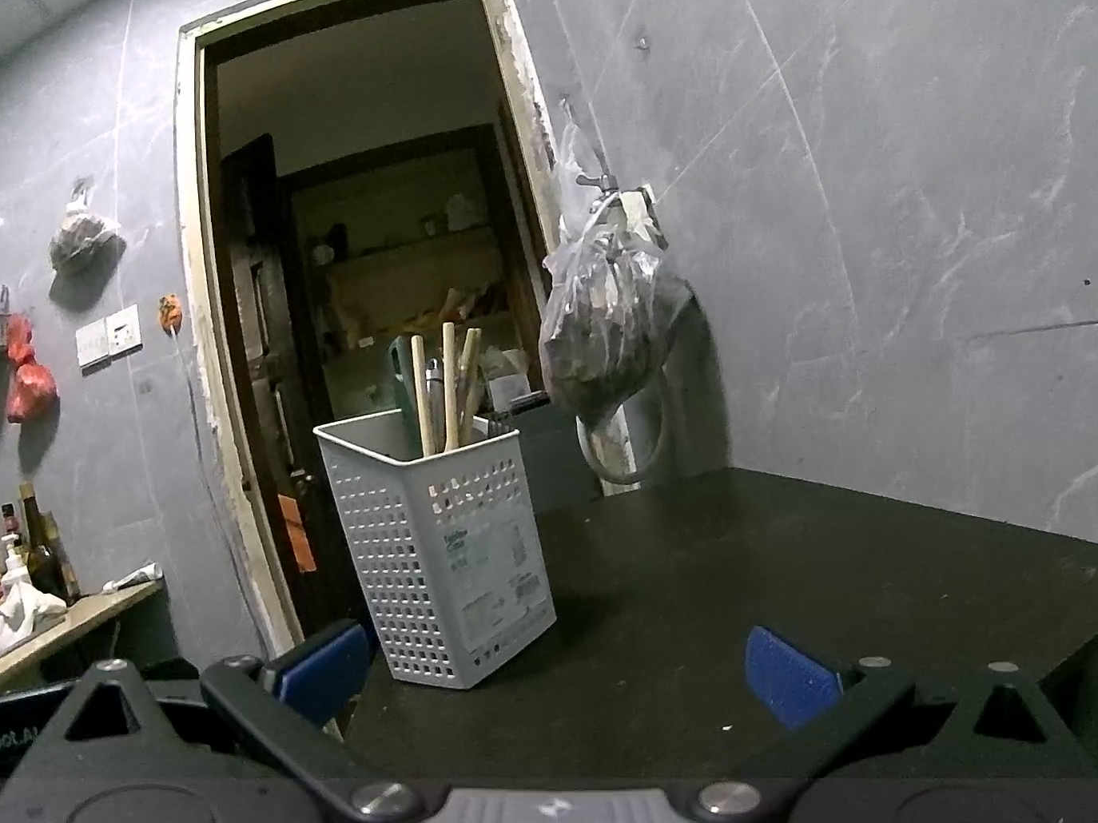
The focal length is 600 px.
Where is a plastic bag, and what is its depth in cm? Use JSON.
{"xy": [85, 232], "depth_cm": 82.2}
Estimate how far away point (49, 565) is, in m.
0.859
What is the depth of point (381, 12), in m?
1.044
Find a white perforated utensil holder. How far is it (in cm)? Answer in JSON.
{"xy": [439, 532], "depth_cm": 33.3}
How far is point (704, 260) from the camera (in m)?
0.771
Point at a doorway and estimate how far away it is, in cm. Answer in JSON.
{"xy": [364, 153], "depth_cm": 201.9}
